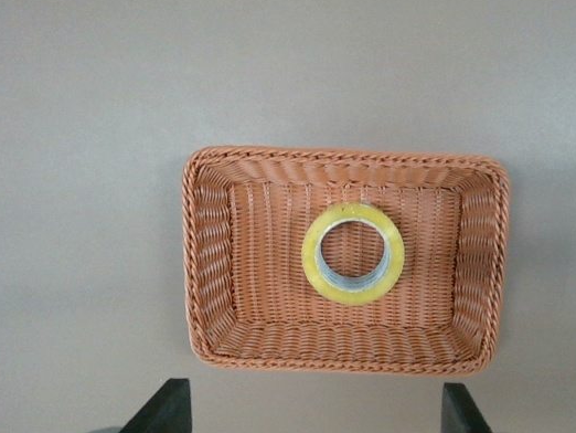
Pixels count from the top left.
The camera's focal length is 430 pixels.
Would the tool's pointing direction hit within 1.7 inches of the tape seen at column 344, row 289?
yes
To center the gripper's aim on the brown wicker basket seen at column 254, row 200, which vertical direction in the camera picture?
Up.
Check whether the brown wicker basket seen at column 254, row 200 lies right of the TCP.
no
find the forward offset of the tape seen at column 344, row 289 from the fingertips along the gripper's axis
It's 12.4 inches.
How far forward, along the gripper's axis, is the brown wicker basket seen at column 254, row 200 from the tips of the jaws?
13.8 inches ahead.
